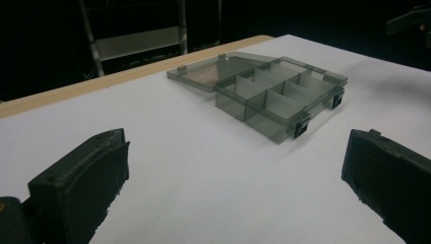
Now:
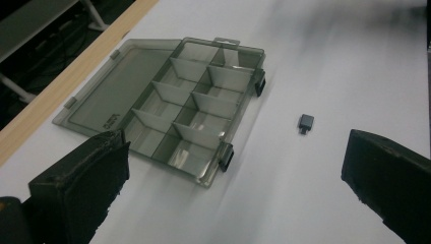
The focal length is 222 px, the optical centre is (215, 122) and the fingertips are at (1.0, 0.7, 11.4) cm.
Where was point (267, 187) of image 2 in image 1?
[331, 161]
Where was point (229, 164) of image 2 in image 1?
[300, 135]
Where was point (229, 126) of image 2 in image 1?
[312, 103]
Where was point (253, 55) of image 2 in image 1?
[336, 80]
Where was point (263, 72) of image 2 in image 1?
[343, 91]
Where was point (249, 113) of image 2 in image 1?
[322, 116]
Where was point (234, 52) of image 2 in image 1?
[320, 75]
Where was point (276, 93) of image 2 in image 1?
[348, 112]
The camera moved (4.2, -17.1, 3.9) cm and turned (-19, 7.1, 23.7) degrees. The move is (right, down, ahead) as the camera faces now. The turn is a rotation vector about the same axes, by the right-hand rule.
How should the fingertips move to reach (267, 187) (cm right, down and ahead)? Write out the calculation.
Same point in image 1: (331, 161)
Lens distortion: small
Corrected for the turn = (331, 161) rotated by (19, -7.1, -23.7) degrees = (292, 45)
Parallax in y = 45 - 187 = -142 px
Pixels from centre = 45 - 122 = -77 px
Depth = (focal length * move down - pixels from centre * move ahead) / parallax = (222 * (-17.1) - (-77) * 3.9) / (-142) = (-3796.2 - (-300.3)) / (-142) = -3495.9 / (-142) = 24.6 cm
Right of the camera = (x - centre x) * depth / focal length = (267 - 215) * 24.6 / 222 = 5.8 cm
Down from the camera = (y - centre y) * depth / focal length = (187 - 122) * 24.6 / 222 = 7.2 cm
Offset = (right, down, depth) - fingertips = (5.8, 7.2, 24.6) - (1.0, 0.7, 11.4) = (4.8, 6.5, 13.2) cm
Between the fingers? no
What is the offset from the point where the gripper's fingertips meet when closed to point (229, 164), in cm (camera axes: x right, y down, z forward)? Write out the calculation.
Same point in image 1: (300, 135)
Lens distortion: small
Corrected for the turn = (300, 135) rotated by (19, -7.1, -23.7) degrees = (257, 32)
Parallax in y = 32 - 164 = -132 px
Pixels from centre = 32 - 122 = -90 px
Depth = (focal length * move down - pixels from centre * move ahead) / parallax = (222 * (-17.1) - (-90) * 3.9) / (-132) = (-3796.2 - (-351)) / (-132) = -3445.2 / (-132) = 26.1 cm
Right of the camera = (x - centre x) * depth / focal length = (229 - 215) * 26.1 / 222 = 1.6 cm
Down from the camera = (y - centre y) * depth / focal length = (164 - 122) * 26.1 / 222 = 4.9 cm
Offset = (right, down, depth) - fingertips = (1.6, 4.9, 26.1) - (1.0, 0.7, 11.4) = (0.6, 4.2, 14.7) cm
Between the fingers? no
